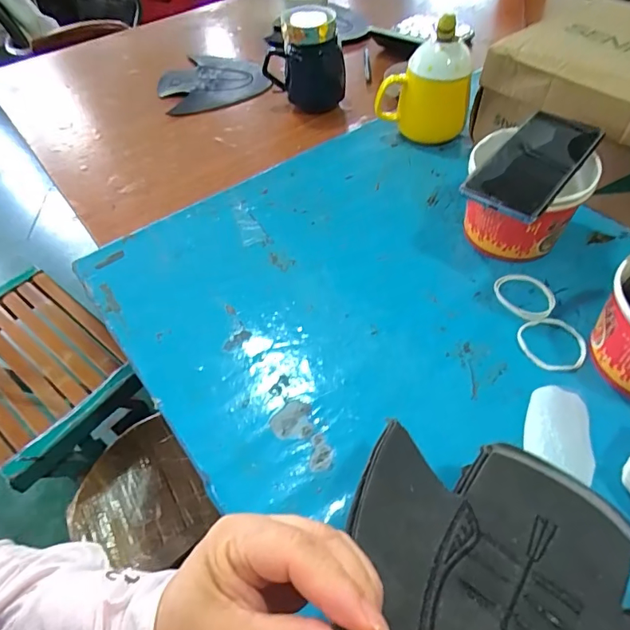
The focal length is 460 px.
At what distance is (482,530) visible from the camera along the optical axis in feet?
0.886

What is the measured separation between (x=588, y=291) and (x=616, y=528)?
0.850 ft

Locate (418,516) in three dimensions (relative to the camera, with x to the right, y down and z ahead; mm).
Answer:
(62, 120, 276)

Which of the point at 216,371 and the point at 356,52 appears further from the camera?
the point at 356,52

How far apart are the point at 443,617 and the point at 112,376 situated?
590mm

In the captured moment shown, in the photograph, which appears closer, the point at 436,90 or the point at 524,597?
the point at 524,597

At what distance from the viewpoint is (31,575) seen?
0.264 meters

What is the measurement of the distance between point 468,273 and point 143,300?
336 mm

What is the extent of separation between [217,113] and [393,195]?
34.8 centimetres

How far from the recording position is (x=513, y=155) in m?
0.440

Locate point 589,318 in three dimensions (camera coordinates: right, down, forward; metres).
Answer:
(0.262, 0.003, 0.441)

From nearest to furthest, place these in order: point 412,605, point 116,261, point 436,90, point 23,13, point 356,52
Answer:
point 412,605, point 116,261, point 436,90, point 356,52, point 23,13

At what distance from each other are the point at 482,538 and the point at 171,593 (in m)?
0.172

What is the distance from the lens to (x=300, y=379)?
41.1cm

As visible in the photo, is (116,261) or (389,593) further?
(116,261)

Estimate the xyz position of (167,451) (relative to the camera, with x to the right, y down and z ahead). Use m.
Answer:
(-0.252, 0.233, 0.786)

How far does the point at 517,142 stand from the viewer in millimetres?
452

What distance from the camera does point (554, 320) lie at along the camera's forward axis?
0.435 metres

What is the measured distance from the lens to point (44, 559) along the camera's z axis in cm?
27.5

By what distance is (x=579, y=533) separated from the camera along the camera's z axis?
10.55 inches

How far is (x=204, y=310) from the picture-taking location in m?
0.467

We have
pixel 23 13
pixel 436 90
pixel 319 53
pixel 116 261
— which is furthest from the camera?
pixel 23 13

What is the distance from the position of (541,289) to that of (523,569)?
28.5cm
